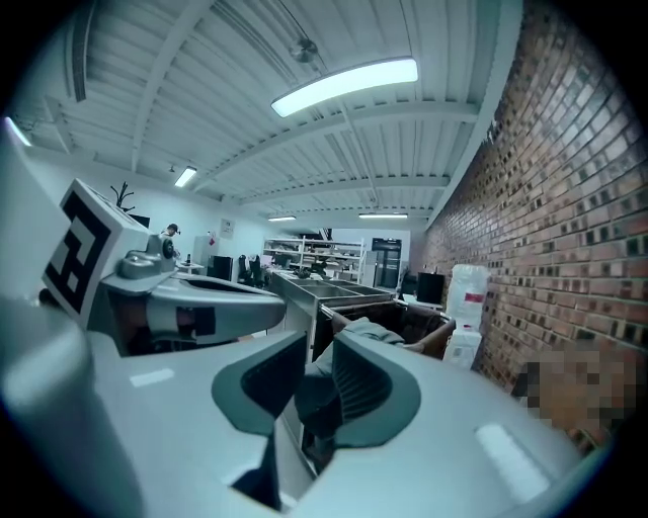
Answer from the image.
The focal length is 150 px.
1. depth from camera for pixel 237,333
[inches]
3.9 inches
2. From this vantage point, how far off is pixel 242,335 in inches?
4.0 inches
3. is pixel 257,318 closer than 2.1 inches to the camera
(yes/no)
no
